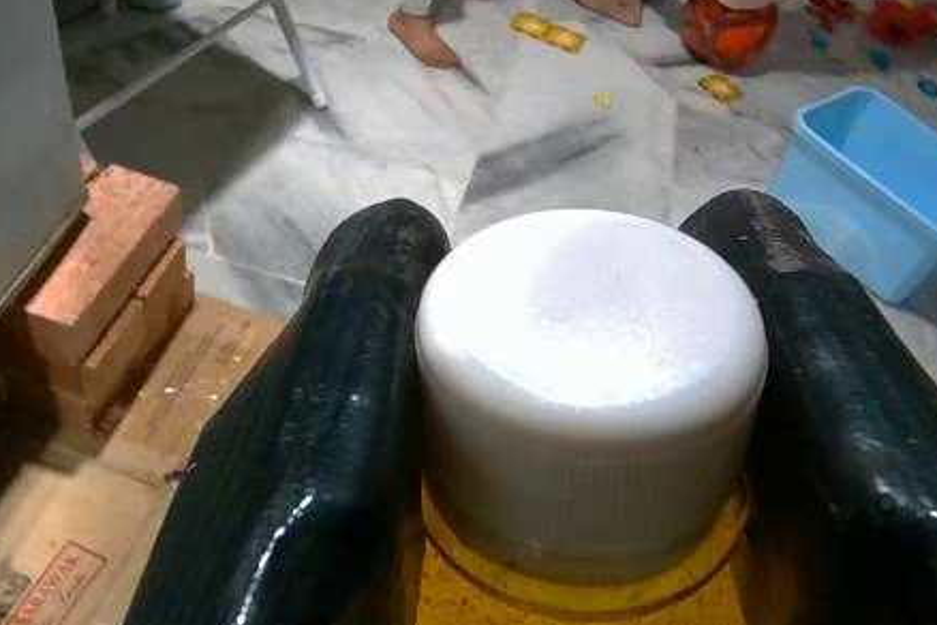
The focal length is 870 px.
The physical width of the white cap comes out to 1.0in.
